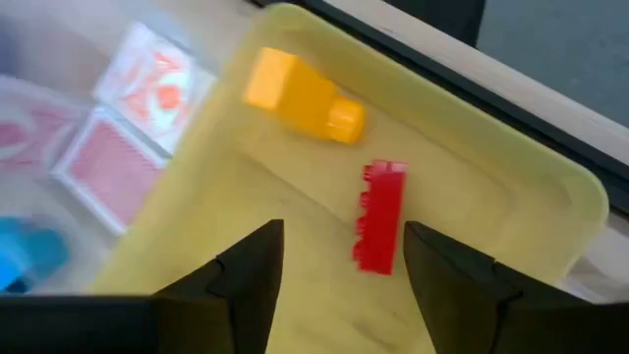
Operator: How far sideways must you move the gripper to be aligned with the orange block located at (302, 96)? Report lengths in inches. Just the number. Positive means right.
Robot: -0.7
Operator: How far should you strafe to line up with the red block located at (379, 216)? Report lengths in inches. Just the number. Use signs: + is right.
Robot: +1.0
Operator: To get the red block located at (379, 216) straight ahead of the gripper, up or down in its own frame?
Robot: down
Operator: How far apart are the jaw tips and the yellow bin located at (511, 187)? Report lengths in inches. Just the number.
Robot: 5.2
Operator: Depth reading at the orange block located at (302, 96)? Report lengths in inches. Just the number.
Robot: 6.8
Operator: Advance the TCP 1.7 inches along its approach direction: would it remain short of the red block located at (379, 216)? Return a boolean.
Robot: True
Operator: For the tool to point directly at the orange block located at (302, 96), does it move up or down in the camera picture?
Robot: up
